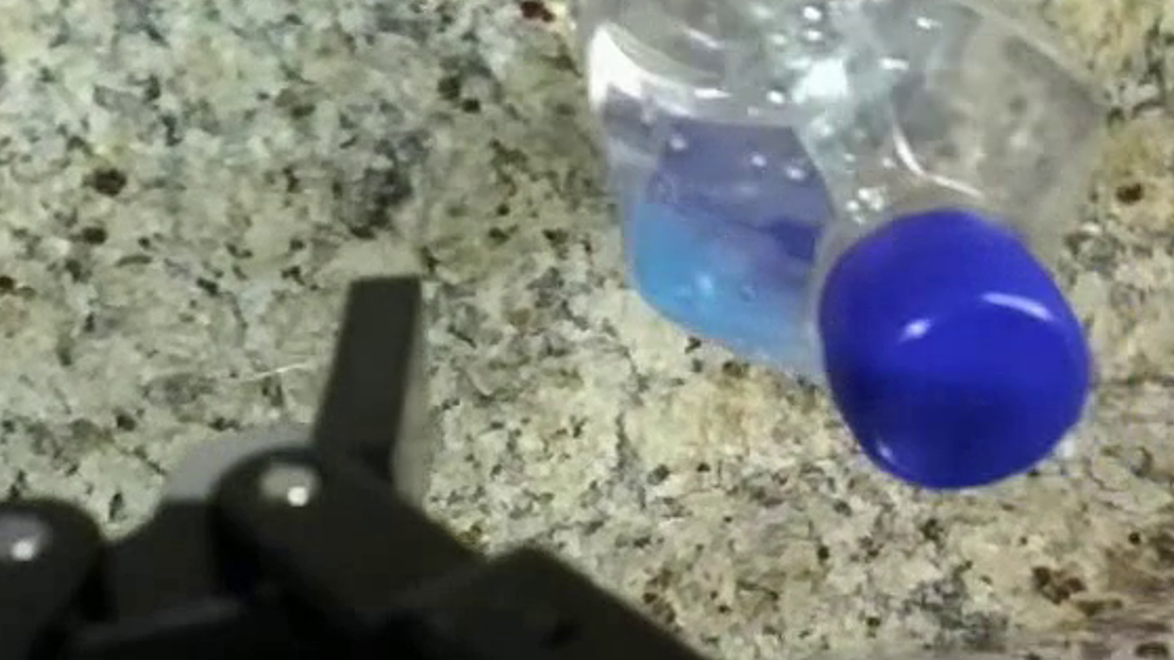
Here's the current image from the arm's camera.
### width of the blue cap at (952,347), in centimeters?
2.9 cm

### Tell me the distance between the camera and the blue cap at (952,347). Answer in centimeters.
17.8 cm

